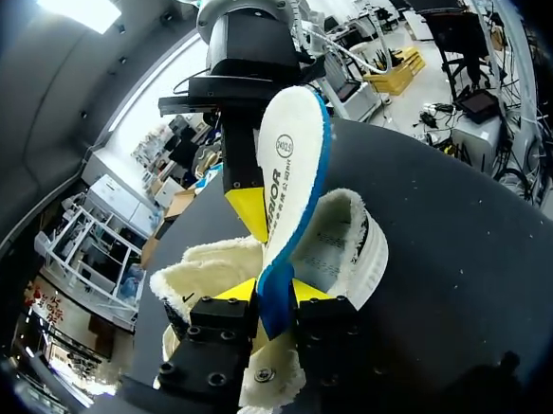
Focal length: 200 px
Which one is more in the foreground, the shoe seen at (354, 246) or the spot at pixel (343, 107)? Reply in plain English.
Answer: Going with the shoe seen at (354, 246).
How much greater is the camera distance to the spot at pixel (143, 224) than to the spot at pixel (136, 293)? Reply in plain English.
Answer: Looks like 113.2 cm.
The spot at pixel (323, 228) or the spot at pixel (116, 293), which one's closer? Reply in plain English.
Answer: The spot at pixel (323, 228) sits closer.
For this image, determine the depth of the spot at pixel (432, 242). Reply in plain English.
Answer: Maybe 11.7 cm.
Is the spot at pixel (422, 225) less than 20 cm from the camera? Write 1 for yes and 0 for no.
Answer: 1
